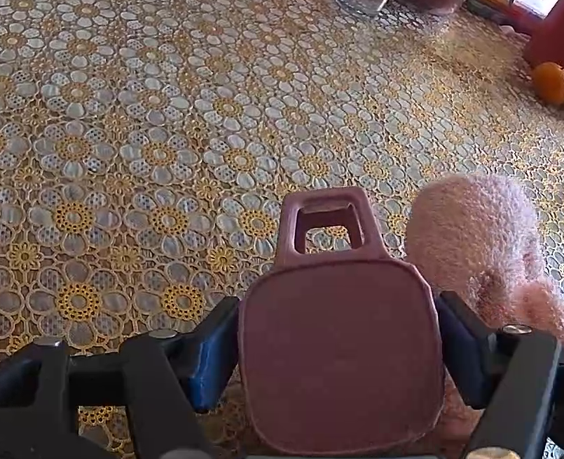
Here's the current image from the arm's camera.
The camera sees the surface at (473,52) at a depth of 0.556 m.
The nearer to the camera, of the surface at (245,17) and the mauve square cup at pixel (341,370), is the mauve square cup at pixel (341,370).
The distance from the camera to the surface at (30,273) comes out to 0.220 m.
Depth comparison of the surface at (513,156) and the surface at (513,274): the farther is the surface at (513,156).
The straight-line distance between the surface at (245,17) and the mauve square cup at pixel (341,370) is 0.363 m.
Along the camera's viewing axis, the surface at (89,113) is 0.288 m out.
